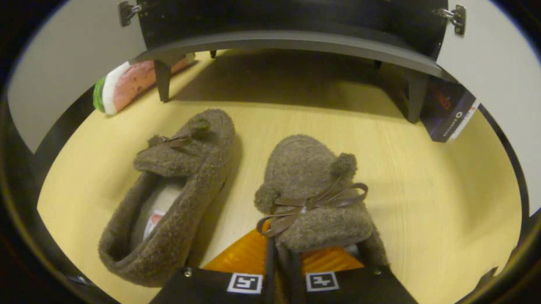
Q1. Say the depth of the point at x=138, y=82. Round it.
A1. 31 cm.

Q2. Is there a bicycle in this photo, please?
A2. No, there isn't.

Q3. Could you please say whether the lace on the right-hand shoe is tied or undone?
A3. Tied in a bow

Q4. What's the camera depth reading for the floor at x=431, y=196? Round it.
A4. 15 cm.

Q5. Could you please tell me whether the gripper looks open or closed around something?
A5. The gripper appears to be closed on one of the brown shoes.

